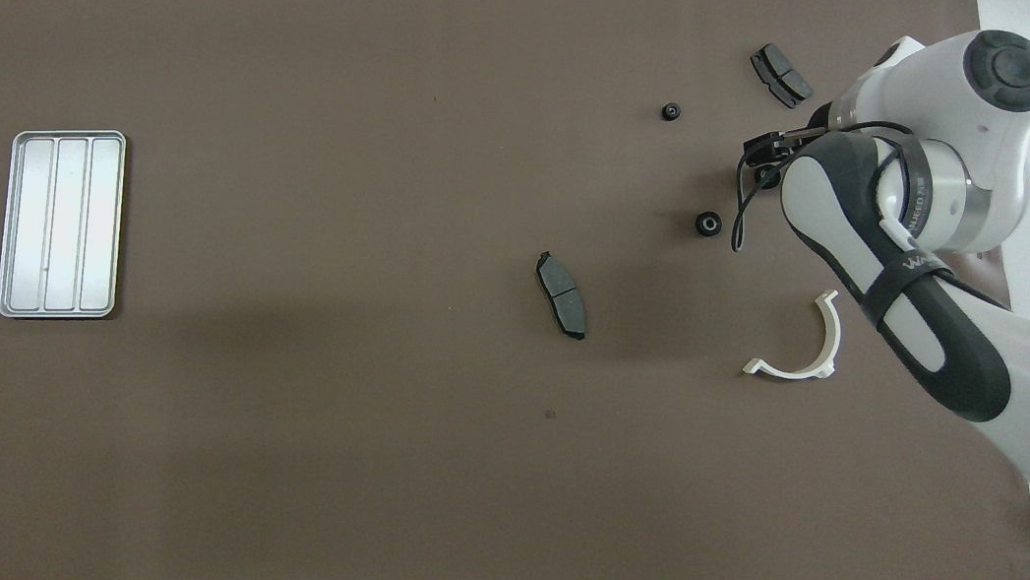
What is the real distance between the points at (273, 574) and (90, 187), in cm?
54.1
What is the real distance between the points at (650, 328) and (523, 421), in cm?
20.1
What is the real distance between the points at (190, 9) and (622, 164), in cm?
62.1
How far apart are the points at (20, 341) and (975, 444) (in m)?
1.213
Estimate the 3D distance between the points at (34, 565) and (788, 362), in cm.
96.3
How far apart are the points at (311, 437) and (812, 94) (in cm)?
79.5
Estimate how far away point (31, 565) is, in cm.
81.2
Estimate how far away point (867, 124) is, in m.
0.629
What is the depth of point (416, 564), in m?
0.823
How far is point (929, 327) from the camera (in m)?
0.461
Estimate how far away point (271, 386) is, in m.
0.850
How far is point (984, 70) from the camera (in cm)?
51.4
